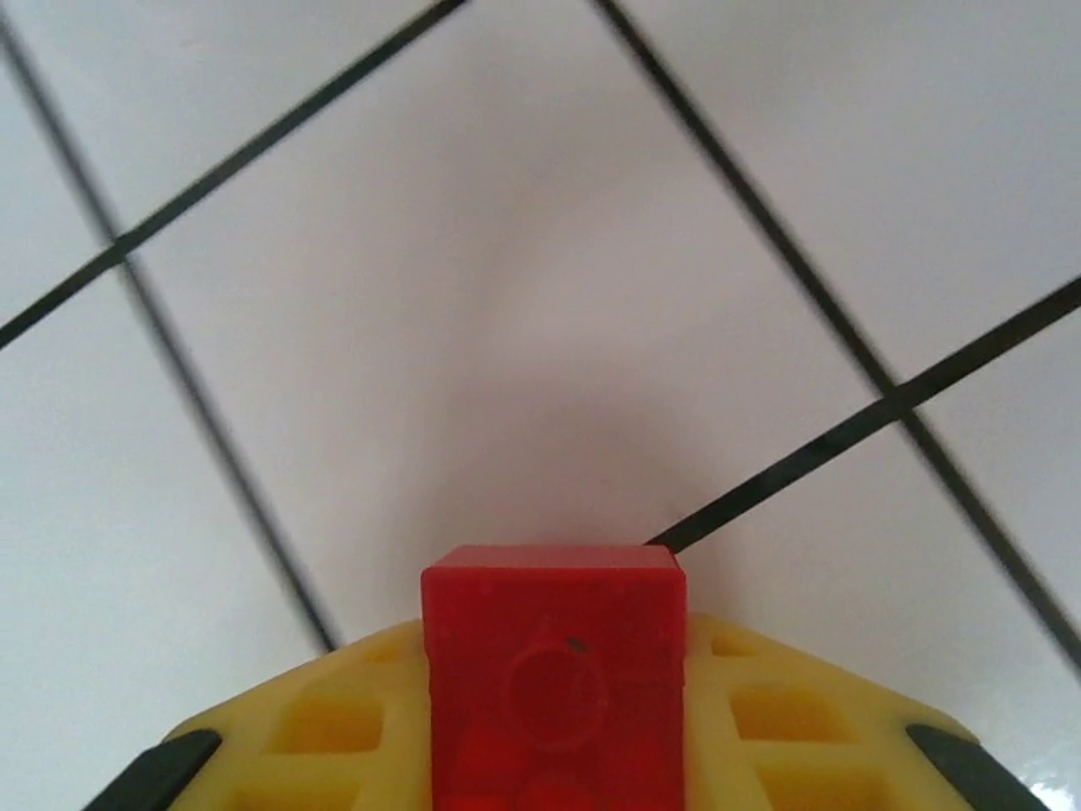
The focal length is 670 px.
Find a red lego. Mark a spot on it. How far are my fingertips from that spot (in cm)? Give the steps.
Where the fingertips would meet: at (554, 658), depth ≈ 9.3 cm
Red lego: at (553, 642), depth ≈ 6.9 cm
Forward = object depth - fingertip depth = 6.9 - 9.3 = -2.4 cm
Right of the fingertips ≈ -0.1 cm
Down from the fingertips ≈ -1.1 cm
Distance = sqrt(forward^2 + right^2 + down^2) = sqrt((-2.4)^2 + (-0.1)^2 + (-1.1)^2) = 2.6 cm
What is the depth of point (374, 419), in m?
0.116
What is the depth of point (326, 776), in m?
0.057
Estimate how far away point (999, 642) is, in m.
0.097
